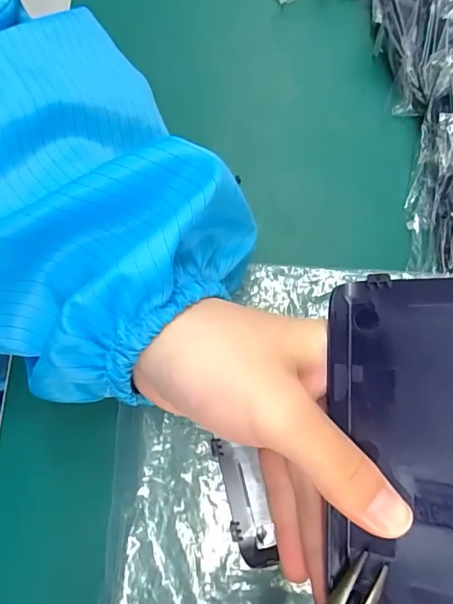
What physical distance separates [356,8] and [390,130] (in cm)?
8.1

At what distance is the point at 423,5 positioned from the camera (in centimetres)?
23.1

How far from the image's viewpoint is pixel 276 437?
142 millimetres

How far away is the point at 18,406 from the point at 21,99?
0.480ft

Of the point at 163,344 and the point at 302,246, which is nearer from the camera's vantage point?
the point at 163,344

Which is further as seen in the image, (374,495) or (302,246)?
(302,246)

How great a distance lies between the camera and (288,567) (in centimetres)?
17.3

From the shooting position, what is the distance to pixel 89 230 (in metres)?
0.172

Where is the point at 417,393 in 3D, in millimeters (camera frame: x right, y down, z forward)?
(62, 30, 150)

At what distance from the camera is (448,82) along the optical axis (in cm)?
23.0

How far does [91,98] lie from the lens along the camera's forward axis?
0.686 feet

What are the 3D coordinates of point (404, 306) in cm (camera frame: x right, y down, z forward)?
(5.9, 0.2, 15.1)

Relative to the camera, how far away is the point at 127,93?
0.223m

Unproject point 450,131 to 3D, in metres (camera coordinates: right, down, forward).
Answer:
(0.113, -0.086, 0.228)

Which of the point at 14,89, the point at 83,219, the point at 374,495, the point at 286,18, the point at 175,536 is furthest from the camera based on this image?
the point at 286,18

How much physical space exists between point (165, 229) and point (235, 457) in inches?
5.07

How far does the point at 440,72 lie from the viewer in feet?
0.759

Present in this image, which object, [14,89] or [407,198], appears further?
[407,198]

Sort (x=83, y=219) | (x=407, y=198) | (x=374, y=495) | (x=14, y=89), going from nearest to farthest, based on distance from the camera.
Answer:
(x=374, y=495) → (x=83, y=219) → (x=14, y=89) → (x=407, y=198)

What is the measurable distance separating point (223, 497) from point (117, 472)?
54mm

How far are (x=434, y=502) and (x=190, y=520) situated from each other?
0.120 m

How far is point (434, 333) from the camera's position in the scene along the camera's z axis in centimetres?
14.7
